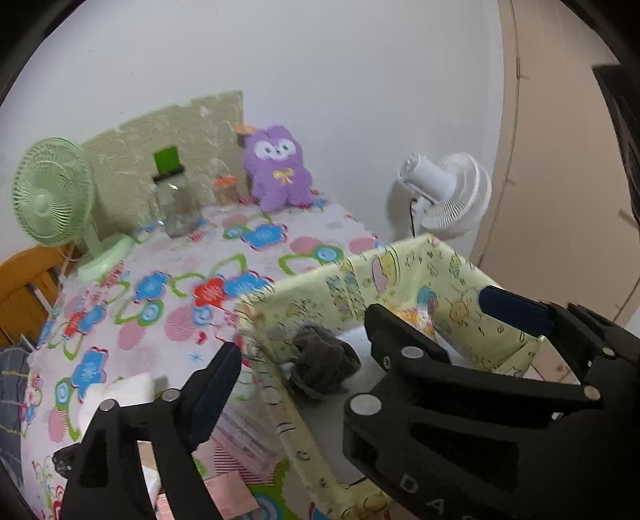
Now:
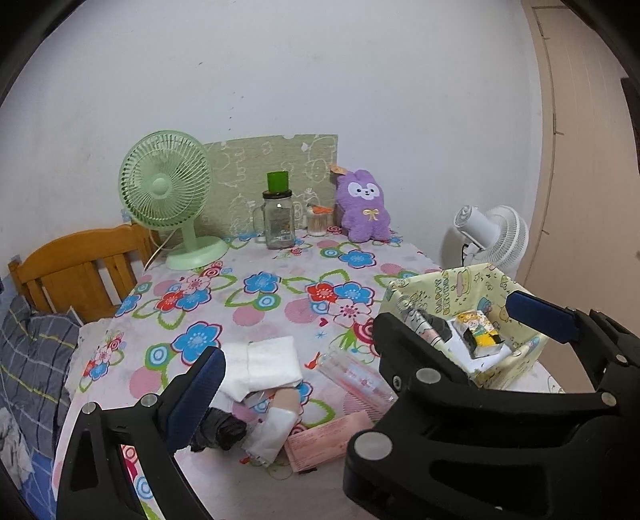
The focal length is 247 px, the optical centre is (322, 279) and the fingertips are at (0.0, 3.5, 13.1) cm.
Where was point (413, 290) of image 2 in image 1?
[286, 302]
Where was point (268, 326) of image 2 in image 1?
[145, 348]
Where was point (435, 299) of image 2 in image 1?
[335, 305]
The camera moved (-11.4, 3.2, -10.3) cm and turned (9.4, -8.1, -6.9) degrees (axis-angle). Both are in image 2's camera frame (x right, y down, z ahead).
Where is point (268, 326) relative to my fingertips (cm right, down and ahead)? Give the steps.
Match in image 1: (145, 348)
Lens distortion: too large to triangulate
Depth by eye ≈ 35.8 cm
Right of the camera ≈ -8.1 cm
Down from the camera ≈ 7.0 cm
Offset = (right, down, depth) - fingertips = (-8.1, 7.0, 35.8) - (0.0, 3.5, 13.1) = (-8.1, 3.5, 22.7) cm
If I closed now, would that point be between the fingertips? no
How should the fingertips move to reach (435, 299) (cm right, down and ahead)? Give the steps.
Match in image 1: (335, 305)
Lens distortion: too large to triangulate
Depth by eye ≈ 30.1 cm
Right of the camera ≈ 14.9 cm
Down from the camera ≈ 2.6 cm
Offset = (right, down, depth) - fingertips = (14.9, 2.6, 30.1) - (0.0, 3.5, 13.1) = (14.9, -0.9, 17.0) cm
If I closed now, would that point be between the fingertips? no
